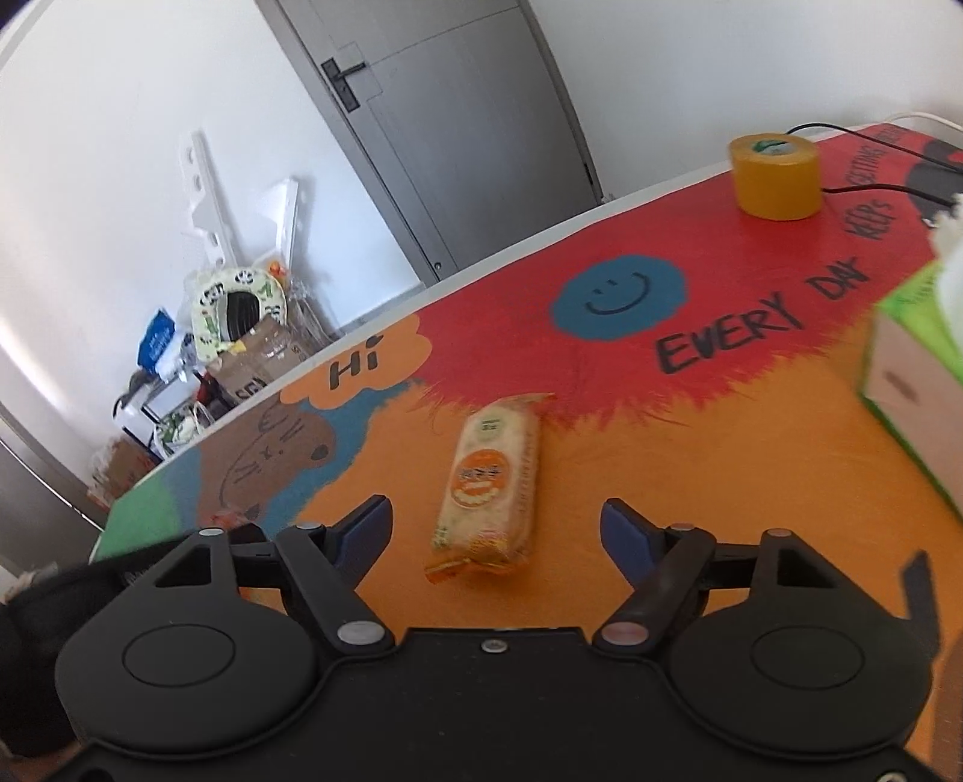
Input: Comparing the orange label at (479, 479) with the yellow tape roll, which is smaller in real life?
Output: the orange label
Input: To end up at the small orange packet, should the yellow tape roll be nudged left or right?
Output: left
Input: The small orange packet narrower than 4 inches? Return a boolean.
Output: true
Input: To place the yellow tape roll at the orange label, which direction across the image would it travel, left or right?
Output: left
Input: To get the yellow tape roll to the small orange packet, which way does it have to go in the frame: down or up?
Output: down
Input: On screen, must the orange label move down or up to reach the yellow tape roll?
Output: up
